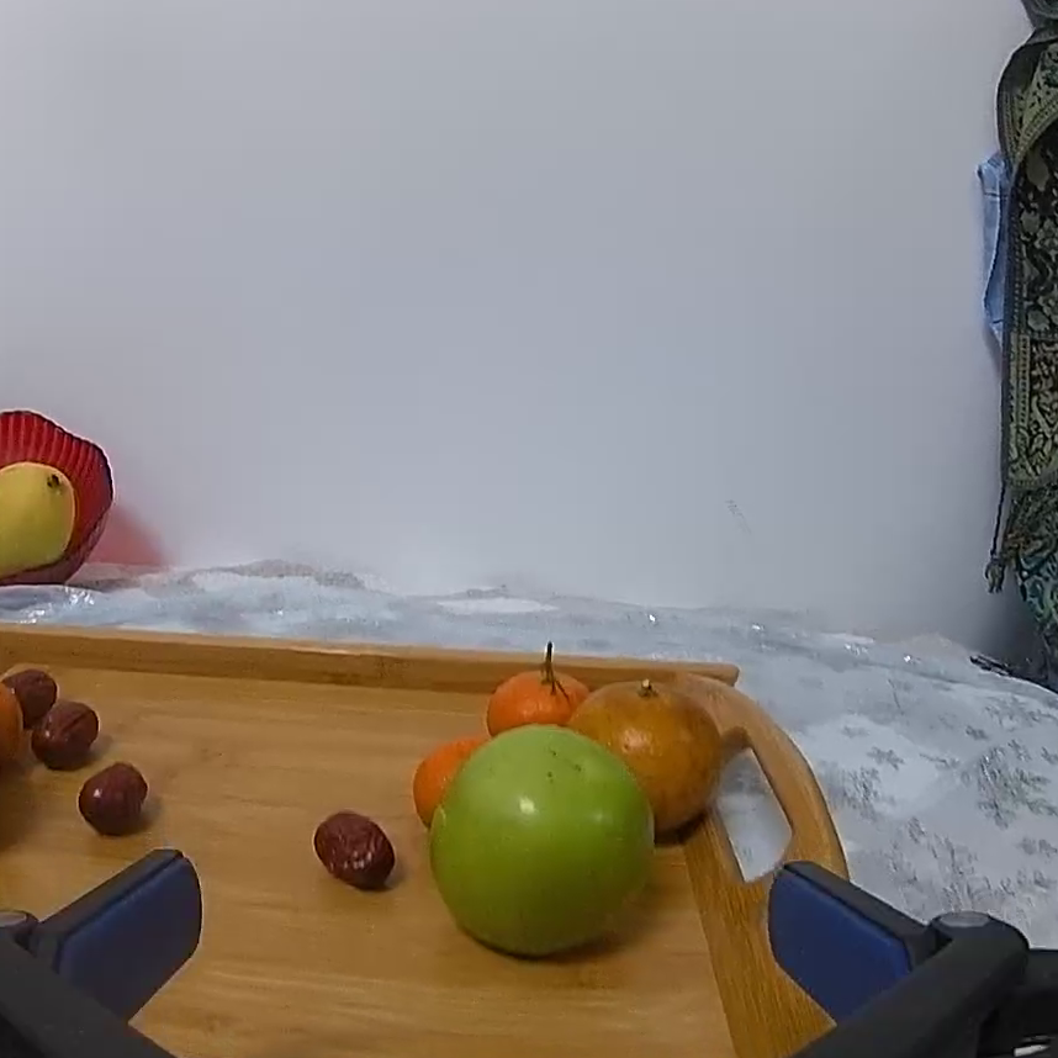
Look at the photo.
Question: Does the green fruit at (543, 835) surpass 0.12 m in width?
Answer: no

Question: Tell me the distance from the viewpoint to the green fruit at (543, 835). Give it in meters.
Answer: approximately 0.216 m

